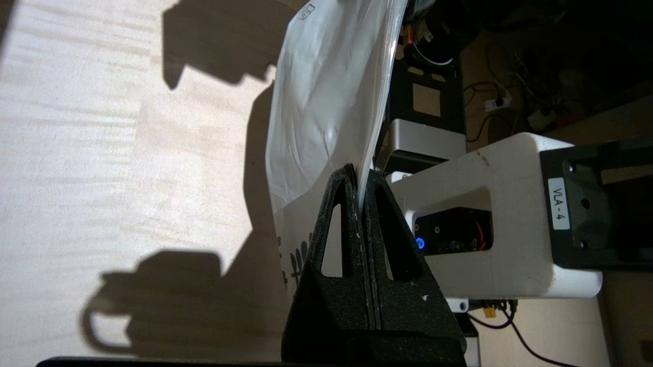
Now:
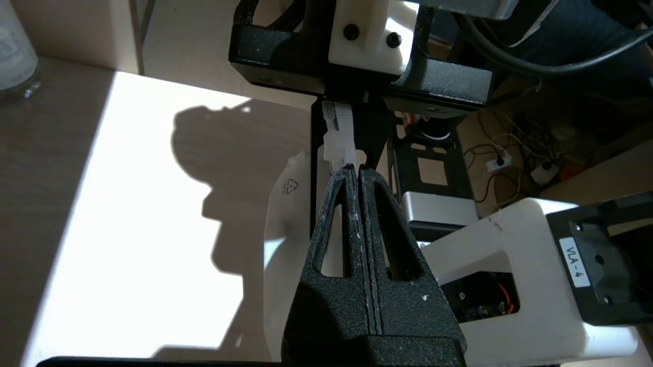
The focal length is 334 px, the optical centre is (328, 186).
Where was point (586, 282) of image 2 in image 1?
[566, 225]
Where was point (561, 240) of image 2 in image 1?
[550, 180]
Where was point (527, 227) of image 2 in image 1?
[516, 163]
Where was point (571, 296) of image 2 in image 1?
[547, 238]
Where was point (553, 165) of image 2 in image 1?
[552, 111]
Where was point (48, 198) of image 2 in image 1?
out of view
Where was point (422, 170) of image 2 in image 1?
[415, 97]
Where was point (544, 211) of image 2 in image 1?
[538, 147]
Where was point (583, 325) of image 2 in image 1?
[553, 267]
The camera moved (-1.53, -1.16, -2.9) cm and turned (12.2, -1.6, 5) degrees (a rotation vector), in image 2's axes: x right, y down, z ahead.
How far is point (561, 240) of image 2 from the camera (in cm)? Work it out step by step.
In image 1: (550, 180)
Lens distortion: small
With the camera's turn undone = (550, 180) rotated by (-12.2, 1.6, -5) degrees = (568, 232)
Disparity in y = 232 - 240 = -8 px, too small to triangulate
Depth by eye ~ 27.9 cm
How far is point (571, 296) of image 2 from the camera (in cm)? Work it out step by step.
In image 1: (547, 238)
Lens distortion: small
With the camera's turn undone = (547, 238) rotated by (-12.2, 1.6, -5) degrees = (580, 295)
Disparity in x = 580 - 571 = 9 px, too small to triangulate
Depth by eye ~ 26.7 cm
